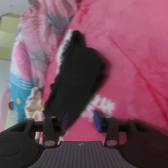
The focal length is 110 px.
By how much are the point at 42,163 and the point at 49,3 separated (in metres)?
0.618

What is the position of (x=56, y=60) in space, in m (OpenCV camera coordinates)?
(-0.147, -0.130, 0.560)

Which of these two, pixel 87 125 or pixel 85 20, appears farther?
pixel 85 20

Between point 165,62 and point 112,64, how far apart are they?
8.4 centimetres

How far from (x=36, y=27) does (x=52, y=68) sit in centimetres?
34.2

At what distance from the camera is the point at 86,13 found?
1.066 ft

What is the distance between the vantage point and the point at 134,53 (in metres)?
0.122

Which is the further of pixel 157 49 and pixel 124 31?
pixel 124 31

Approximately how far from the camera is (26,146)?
4.8 cm

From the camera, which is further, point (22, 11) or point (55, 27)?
point (22, 11)

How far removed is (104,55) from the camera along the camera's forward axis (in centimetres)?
18.0

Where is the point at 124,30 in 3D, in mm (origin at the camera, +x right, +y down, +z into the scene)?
(63, -83, 143)

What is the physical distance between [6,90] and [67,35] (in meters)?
1.598

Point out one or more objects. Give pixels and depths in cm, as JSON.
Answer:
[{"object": "yellow-green box", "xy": [5, 38], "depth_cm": 162.5}, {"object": "pink blanket", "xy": [138, 53], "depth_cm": 11.5}, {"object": "cream cloth", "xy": [33, 107], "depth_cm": 71.7}]

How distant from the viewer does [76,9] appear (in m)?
0.426

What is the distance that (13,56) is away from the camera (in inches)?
30.30

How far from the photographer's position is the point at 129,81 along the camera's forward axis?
123mm

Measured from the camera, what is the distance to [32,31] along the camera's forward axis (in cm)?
62.3
